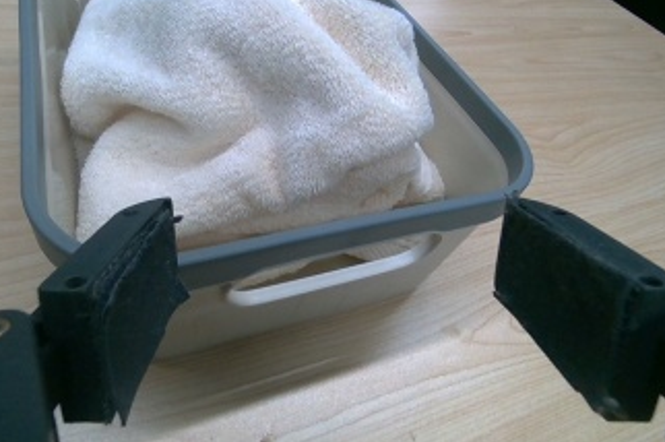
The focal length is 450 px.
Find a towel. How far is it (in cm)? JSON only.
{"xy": [244, 93], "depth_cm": 18.2}
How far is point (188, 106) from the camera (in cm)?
17.5
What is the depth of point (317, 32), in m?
0.173
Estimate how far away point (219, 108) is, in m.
0.178
